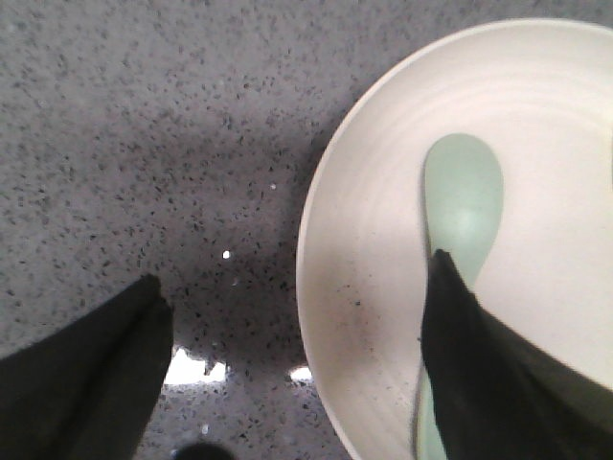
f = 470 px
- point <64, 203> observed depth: 20.8 cm.
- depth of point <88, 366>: 7.7 cm.
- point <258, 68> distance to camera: 22.4 cm.
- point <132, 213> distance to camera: 20.9 cm.
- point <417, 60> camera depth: 20.1 cm.
